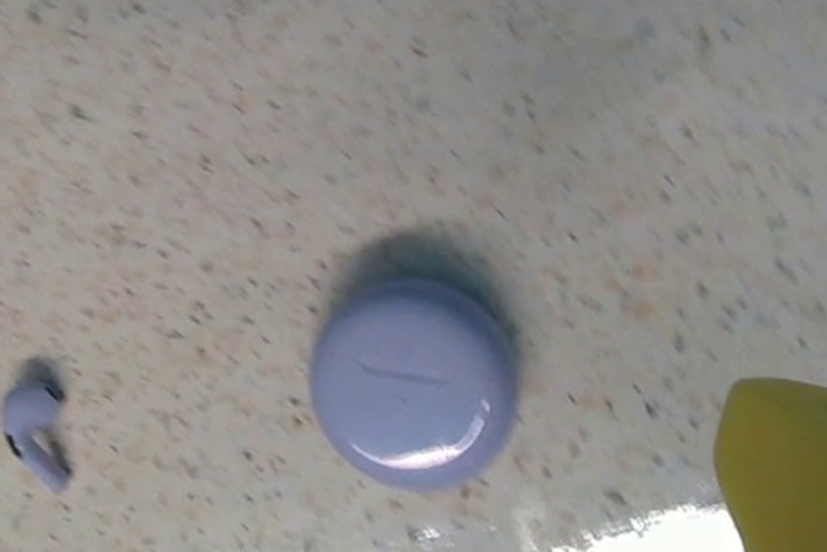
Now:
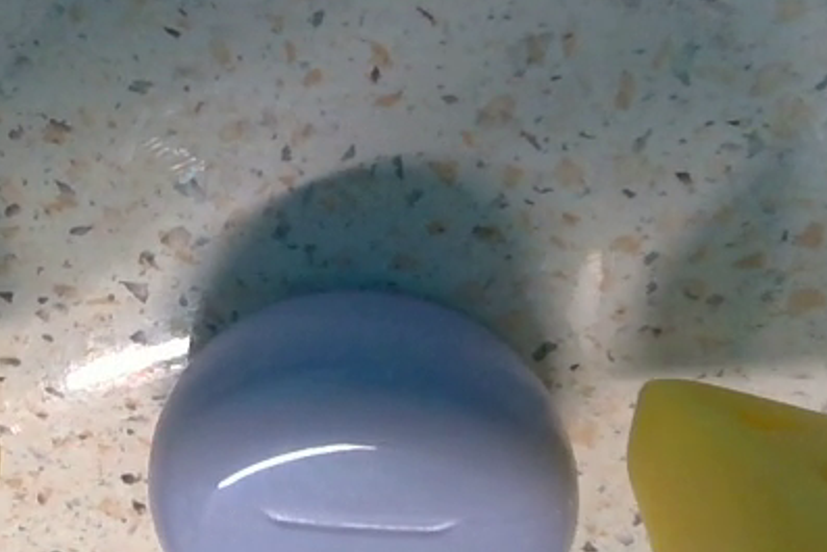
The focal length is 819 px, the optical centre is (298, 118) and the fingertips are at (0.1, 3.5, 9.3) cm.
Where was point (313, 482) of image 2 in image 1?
[382, 343]
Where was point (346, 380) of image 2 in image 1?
[400, 292]
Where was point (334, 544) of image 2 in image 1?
[392, 385]
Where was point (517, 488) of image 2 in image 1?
[477, 358]
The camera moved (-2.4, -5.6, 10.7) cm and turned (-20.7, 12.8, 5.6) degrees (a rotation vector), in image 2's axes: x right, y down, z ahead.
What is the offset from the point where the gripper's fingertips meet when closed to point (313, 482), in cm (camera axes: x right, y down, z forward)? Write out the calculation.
Match in image 1: (382, 343)
Lens distortion: small
With the camera's turn undone = (382, 343) rotated by (20.7, -12.8, -5.6) degrees = (203, 41)
Disparity in y = 41 - 482 = -441 px
Pixels from centre = 41 - 118 = -77 px
Depth = (focal length * move down - pixels from centre * move ahead) / disparity = (819 * (-5.6) - (-77) * 10.7) / (-441) = (-4586.4 - (-823.9)) / (-441) = -3762.5 / (-441) = 8.5 cm
Right of the camera = (x - centre x) * depth / focal length = (313 - 298) * 8.5 / 819 = 0.2 cm
Down from the camera = (y - centre y) * depth / focal length = (482 - 118) * 8.5 / 819 = 3.8 cm
From the fingertips = (right, down, depth) - fingertips = (0.2, 3.8, 8.5) - (0.1, 3.5, 9.3) = (0.1, 0.3, -0.8) cm
Is that point where the fingertips would close? yes
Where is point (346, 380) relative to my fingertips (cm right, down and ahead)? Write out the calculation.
Match in image 1: (400, 292)
Lens distortion: small
With the camera's turn undone = (400, 292) rotated by (20.7, -12.8, -5.6) degrees = (216, -10)
Disparity in y = -10 - 380 = -390 px
Pixels from centre = -10 - 118 = -128 px
Depth = (focal length * move down - pixels from centre * move ahead) / disparity = (819 * (-5.6) - (-128) * 10.7) / (-390) = (-4586.4 - (-1369.6)) / (-390) = -3216.8 / (-390) = 8.2 cm
Right of the camera = (x - centre x) * depth / focal length = (346 - 298) * 8.2 / 819 = 0.5 cm
Down from the camera = (y - centre y) * depth / focal length = (380 - 118) * 8.2 / 819 = 2.6 cm
From the fingertips = (right, down, depth) - fingertips = (0.5, 2.6, 8.2) - (0.1, 3.5, 9.3) = (0.4, -0.9, -1.1) cm
Is that point where the fingertips would close? maybe
